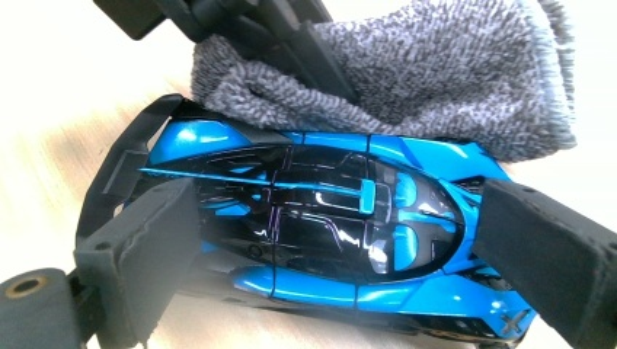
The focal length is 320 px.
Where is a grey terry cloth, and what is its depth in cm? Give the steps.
Location: (457, 64)
Edges: (192, 80), (572, 80)
Span in pixels = 572 - 192 = 380 px
Actual span ≈ 13.2 cm
Depth = focal length × actual span / span in pixels = 320 × 13.2 / 380 = 11.1 cm
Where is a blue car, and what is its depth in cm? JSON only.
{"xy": [339, 211], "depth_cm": 9.4}
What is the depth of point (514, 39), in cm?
10.1
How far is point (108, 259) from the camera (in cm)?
5.4
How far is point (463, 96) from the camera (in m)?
0.11
